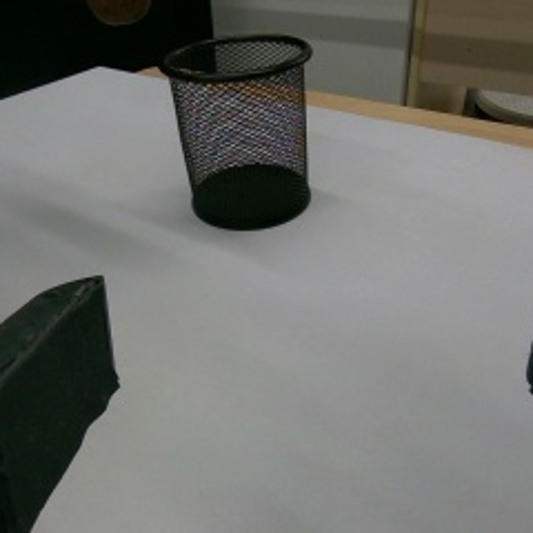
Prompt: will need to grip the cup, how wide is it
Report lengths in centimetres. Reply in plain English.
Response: I'd estimate 7.6 cm.

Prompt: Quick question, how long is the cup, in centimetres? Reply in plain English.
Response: Maybe 12.7 cm.

